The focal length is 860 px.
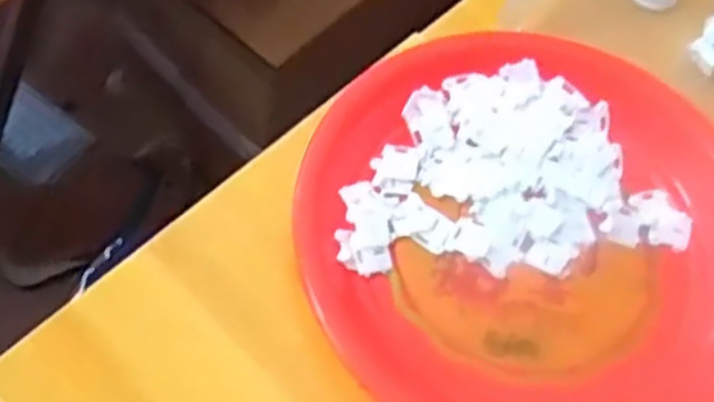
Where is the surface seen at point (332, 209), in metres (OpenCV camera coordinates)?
(-0.012, 0.004, 0.425)

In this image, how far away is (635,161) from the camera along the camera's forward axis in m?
0.476

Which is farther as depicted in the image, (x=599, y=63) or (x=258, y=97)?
(x=258, y=97)

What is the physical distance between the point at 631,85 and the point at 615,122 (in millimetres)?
22

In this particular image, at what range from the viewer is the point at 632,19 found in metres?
0.531

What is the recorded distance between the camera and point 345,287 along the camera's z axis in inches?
16.29

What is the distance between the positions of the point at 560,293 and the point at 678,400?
0.069 m

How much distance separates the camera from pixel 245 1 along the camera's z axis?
736 mm

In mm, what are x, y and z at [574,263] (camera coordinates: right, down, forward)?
(107, 31, 443)

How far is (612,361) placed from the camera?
0.420 meters

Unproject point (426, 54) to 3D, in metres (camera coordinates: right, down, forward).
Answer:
(0.036, -0.079, 0.468)

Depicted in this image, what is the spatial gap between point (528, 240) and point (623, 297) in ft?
0.171

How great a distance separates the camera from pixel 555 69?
18.94 inches

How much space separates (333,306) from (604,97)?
0.193 meters

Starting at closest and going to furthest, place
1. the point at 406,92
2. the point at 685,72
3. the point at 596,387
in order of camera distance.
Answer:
the point at 596,387, the point at 406,92, the point at 685,72

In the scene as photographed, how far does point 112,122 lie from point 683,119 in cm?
71.1

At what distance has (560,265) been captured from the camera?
17.33 inches

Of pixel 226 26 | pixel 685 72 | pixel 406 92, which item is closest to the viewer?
pixel 406 92

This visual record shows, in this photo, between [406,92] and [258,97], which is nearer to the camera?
[406,92]

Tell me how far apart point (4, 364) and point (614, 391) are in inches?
10.98

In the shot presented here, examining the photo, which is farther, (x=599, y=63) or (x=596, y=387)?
(x=599, y=63)

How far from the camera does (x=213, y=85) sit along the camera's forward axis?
0.804 m

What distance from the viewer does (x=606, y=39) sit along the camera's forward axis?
1.730ft
